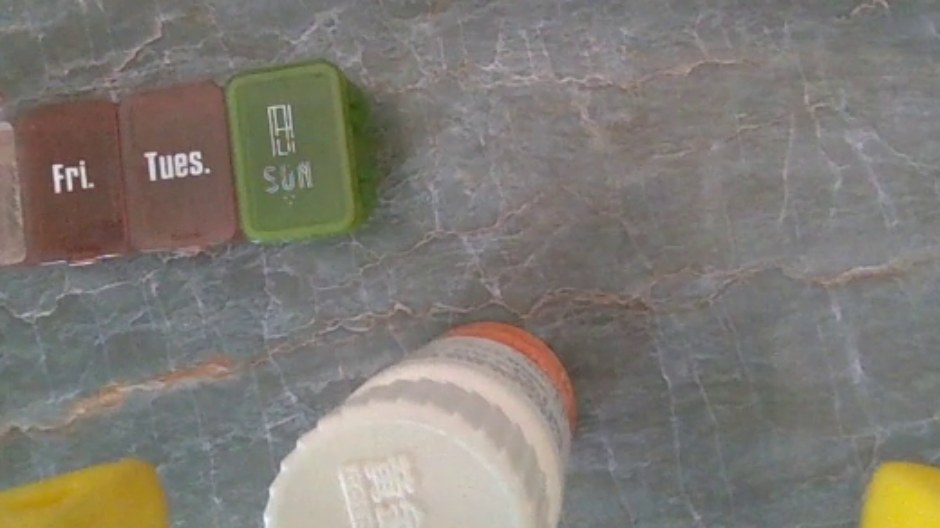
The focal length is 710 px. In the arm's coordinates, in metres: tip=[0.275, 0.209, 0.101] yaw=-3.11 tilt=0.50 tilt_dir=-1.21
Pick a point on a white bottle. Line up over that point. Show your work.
White bottle: at (423, 518)
Where the gripper would land: (523, 477)
Gap right in the image ≈ -0.013 m
Gap up in the image ≈ -0.005 m
Image right, in the arm's axes = (cos(yaw), sin(yaw)) = (cos(-3.11), sin(-3.11)) = (-1.000, -0.032)
Image up, in the arm's axes = (-sin(yaw), cos(yaw)) = (0.032, -1.000)
Move = gap right × image right + gap up × image up = -0.013 × (-1.000, -0.032) + (-0.005) × (0.032, -1.000) = (0.013, 0.005) m
New position = tip + move = (0.275, 0.209) + (0.013, 0.005) = (0.288, 0.214) m
Length of the move = √(0.013² + 0.005²) = 0.014 m
Lined up to begin with (within 0.02 m)? 0.014 < 0.02, so yes
